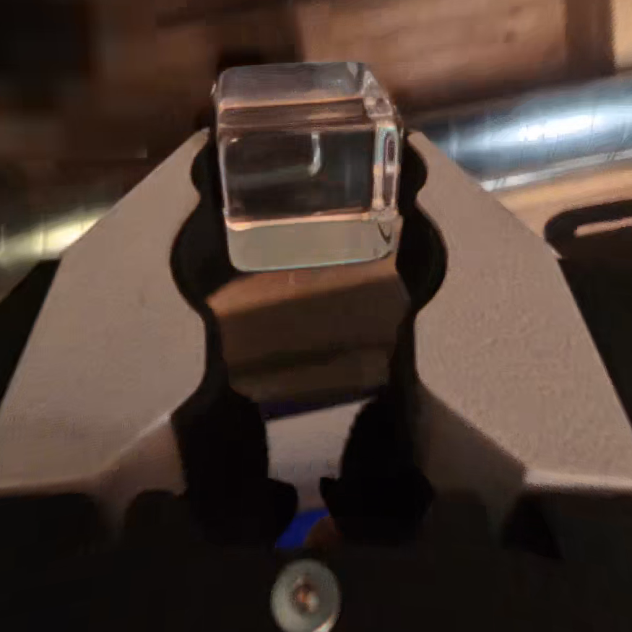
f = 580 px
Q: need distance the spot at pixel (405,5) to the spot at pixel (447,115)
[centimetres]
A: My estimate is 5.7 centimetres.
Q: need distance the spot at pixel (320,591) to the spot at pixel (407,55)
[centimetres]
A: My estimate is 25.3 centimetres.
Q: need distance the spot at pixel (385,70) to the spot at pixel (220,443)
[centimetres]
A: My estimate is 20.6 centimetres.
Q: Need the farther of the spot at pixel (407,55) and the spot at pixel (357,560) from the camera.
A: The spot at pixel (407,55) sits farther back.
